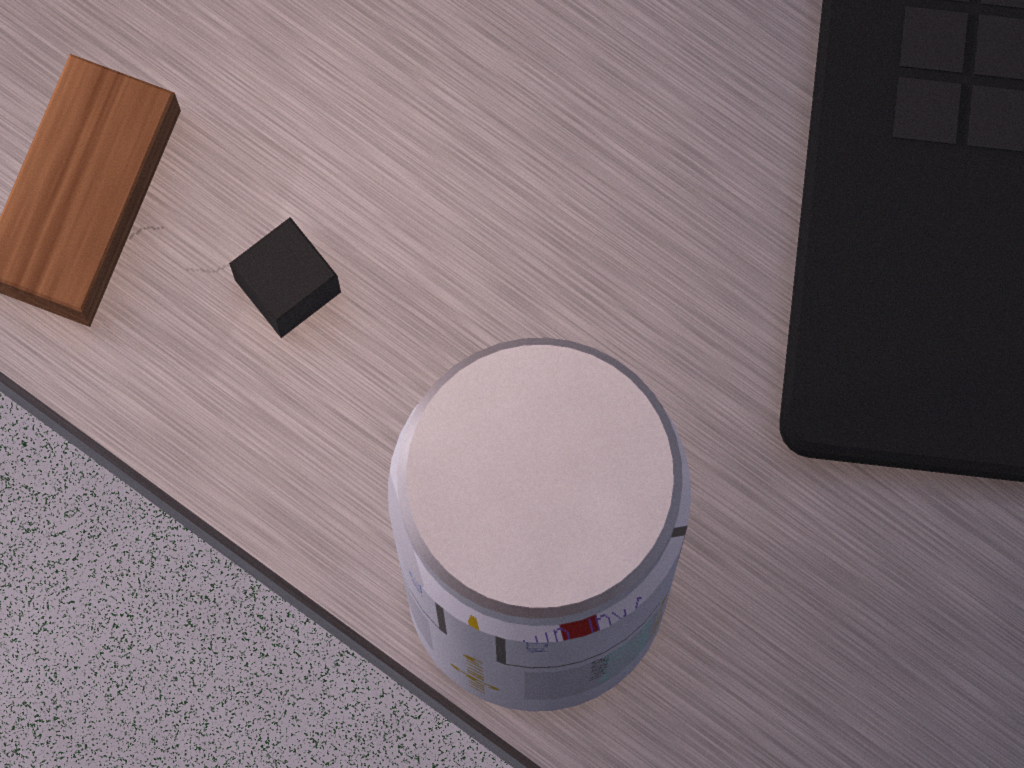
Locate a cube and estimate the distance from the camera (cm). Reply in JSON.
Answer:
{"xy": [285, 277], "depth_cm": 89.3}

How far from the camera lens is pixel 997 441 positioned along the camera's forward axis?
89.1 centimetres

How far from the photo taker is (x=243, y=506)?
90.1 centimetres

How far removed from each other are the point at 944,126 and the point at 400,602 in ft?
0.60

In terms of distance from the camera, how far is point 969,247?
0.90 meters

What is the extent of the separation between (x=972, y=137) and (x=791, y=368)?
7.6 centimetres

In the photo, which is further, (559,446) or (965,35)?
(965,35)

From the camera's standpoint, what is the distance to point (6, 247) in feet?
2.94

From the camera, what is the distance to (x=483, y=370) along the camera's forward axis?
752mm

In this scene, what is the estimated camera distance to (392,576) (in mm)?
897

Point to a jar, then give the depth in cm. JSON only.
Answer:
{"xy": [538, 521], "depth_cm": 74.5}

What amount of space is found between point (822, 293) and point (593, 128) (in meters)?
0.07

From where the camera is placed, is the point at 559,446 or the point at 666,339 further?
the point at 666,339

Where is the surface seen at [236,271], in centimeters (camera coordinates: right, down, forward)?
(-6.9, -2.8, 89.4)

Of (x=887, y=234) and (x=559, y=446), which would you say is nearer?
(x=559, y=446)

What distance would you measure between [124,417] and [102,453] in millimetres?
11

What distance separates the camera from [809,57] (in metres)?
0.93

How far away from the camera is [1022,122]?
907 mm

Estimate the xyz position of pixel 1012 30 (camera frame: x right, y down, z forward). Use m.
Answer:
(0.128, -0.091, 0.912)
